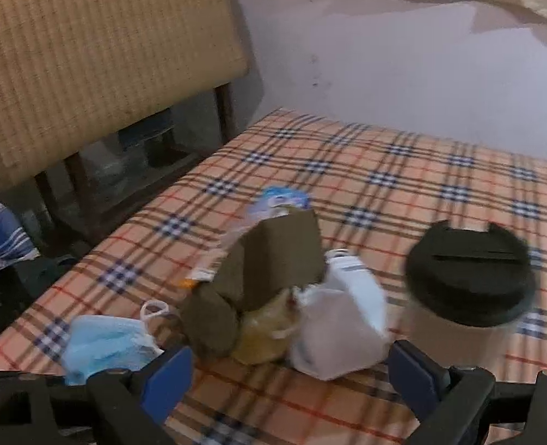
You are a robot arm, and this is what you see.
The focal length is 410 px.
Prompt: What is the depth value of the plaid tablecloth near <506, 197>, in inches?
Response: Roughly 18.0 inches

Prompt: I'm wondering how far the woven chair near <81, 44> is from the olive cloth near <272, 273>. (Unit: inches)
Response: Roughly 27.3 inches

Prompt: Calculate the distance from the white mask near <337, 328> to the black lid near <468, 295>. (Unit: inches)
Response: Roughly 4.5 inches

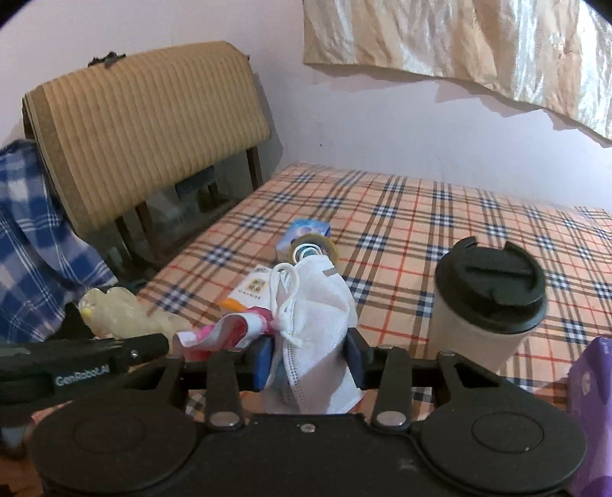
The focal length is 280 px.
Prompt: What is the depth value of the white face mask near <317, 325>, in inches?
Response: Roughly 5.0 inches

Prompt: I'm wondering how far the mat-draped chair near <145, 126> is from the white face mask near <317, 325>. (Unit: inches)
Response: Roughly 29.4 inches

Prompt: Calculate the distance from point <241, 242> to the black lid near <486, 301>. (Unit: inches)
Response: Roughly 13.6 inches

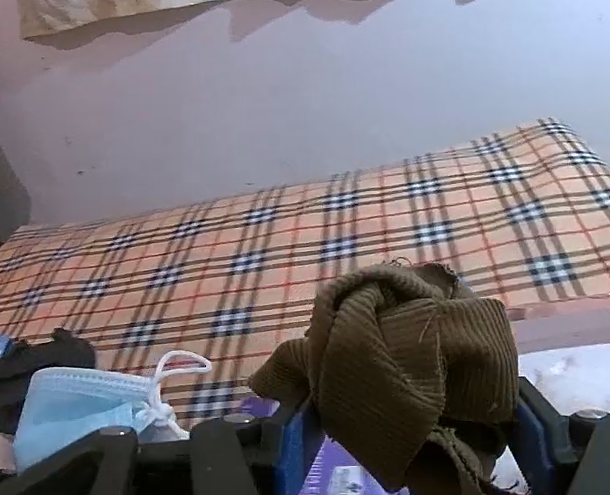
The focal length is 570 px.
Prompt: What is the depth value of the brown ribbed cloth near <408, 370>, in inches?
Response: Roughly 4.4 inches

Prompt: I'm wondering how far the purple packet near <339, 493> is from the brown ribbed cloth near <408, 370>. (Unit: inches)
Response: Roughly 6.4 inches

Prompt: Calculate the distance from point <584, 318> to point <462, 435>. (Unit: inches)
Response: Roughly 11.8 inches

